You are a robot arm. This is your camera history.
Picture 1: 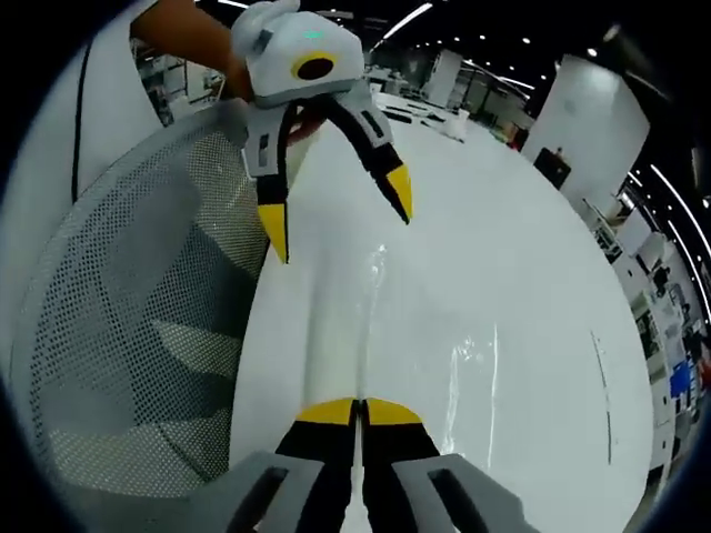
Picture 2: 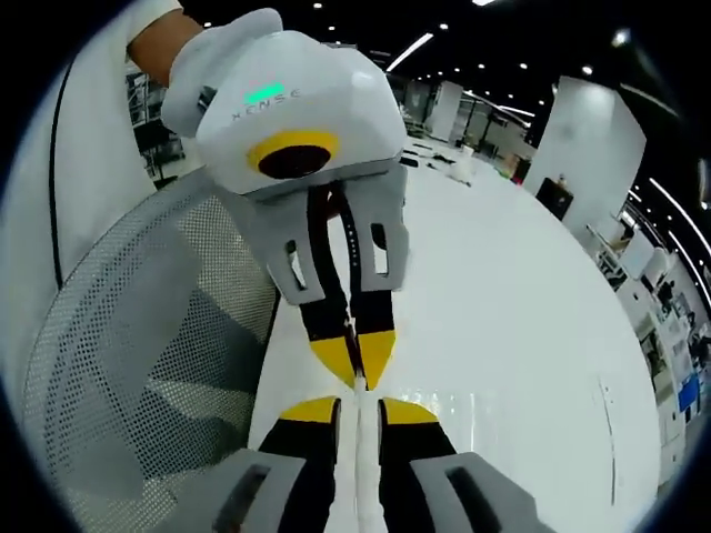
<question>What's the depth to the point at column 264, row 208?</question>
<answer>roughly 0.109 m</answer>
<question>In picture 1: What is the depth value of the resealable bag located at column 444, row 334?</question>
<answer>roughly 0.227 m</answer>
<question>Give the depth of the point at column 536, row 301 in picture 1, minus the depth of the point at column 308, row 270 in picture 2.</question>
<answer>0.165 m</answer>
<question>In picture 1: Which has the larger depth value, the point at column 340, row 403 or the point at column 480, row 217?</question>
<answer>the point at column 480, row 217</answer>
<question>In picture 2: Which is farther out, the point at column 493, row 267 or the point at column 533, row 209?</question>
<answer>the point at column 533, row 209</answer>
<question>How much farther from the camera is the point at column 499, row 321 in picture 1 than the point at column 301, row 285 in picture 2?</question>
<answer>0.122 m</answer>
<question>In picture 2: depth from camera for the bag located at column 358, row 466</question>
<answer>roughly 0.157 m</answer>
